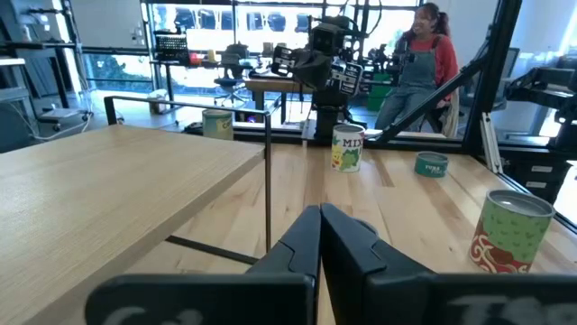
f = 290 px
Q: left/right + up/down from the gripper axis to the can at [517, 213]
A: 0.229 meters right / 0.096 meters down
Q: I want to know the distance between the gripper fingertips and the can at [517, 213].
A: 0.303 meters
